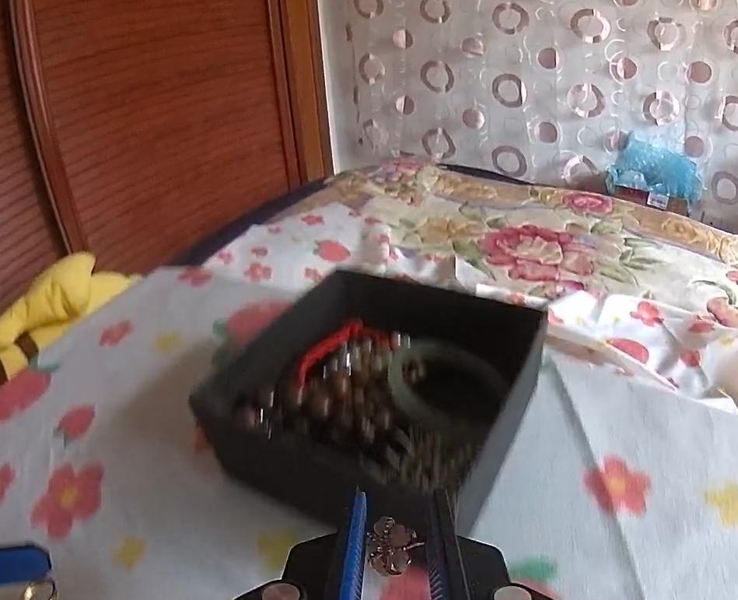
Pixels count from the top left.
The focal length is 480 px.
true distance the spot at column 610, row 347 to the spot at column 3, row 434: 28.7 in
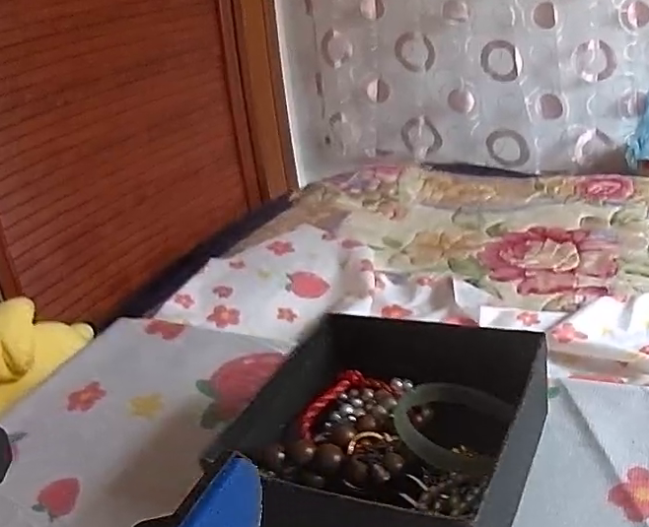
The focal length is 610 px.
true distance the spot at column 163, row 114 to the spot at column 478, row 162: 51.1 in
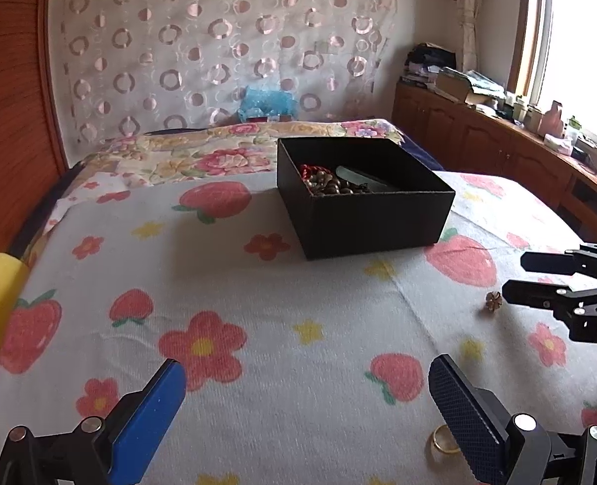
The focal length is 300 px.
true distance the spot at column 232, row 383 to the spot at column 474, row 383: 5.8 in
